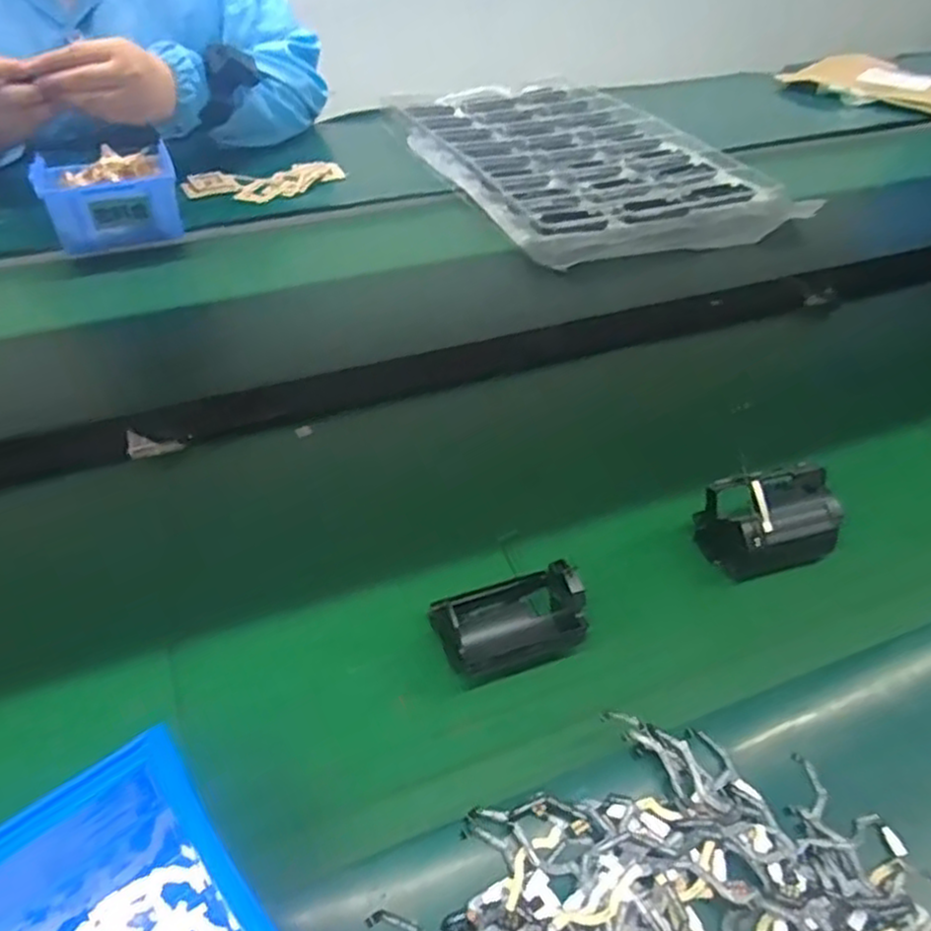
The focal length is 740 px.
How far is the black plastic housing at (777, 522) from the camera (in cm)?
41.9
